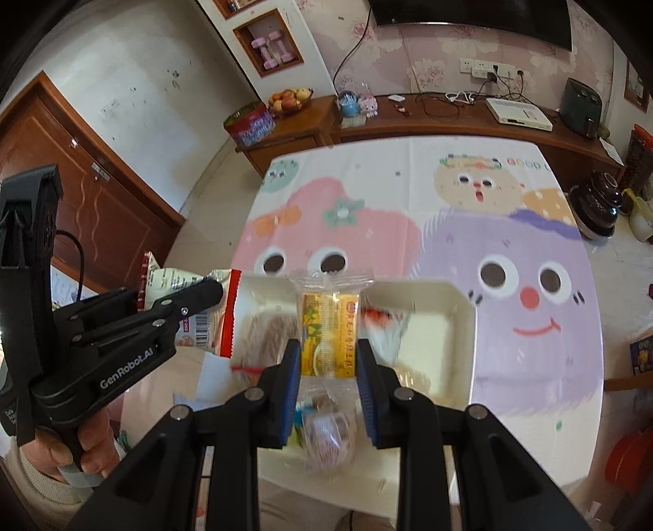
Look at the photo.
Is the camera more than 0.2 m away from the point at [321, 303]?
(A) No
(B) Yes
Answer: (A)
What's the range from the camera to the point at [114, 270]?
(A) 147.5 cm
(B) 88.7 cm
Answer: (A)
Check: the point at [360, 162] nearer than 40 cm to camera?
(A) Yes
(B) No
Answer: (B)
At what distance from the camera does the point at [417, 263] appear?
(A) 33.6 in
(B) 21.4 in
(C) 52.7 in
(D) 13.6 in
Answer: (D)
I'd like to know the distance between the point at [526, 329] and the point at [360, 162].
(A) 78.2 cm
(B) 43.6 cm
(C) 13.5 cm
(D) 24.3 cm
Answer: (B)
